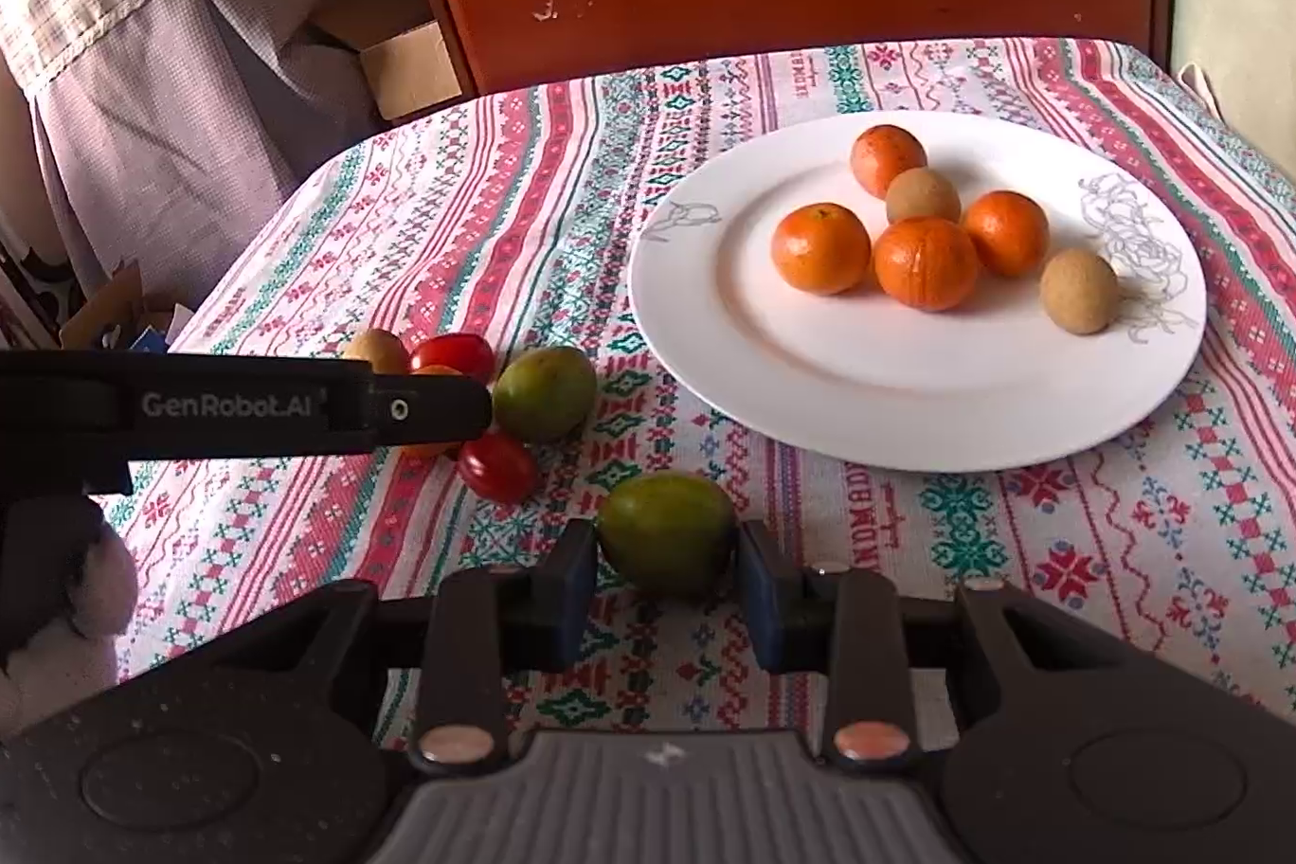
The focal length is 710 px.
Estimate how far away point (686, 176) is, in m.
0.287
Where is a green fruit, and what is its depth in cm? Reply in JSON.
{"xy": [664, 527], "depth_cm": 13.7}
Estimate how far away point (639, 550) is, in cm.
13.8
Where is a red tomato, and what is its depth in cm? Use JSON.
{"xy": [495, 462], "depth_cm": 19.6}
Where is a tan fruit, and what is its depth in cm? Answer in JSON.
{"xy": [922, 193], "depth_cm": 22.9}
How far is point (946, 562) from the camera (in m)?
0.154
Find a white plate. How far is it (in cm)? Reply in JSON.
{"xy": [854, 377], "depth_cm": 20.0}
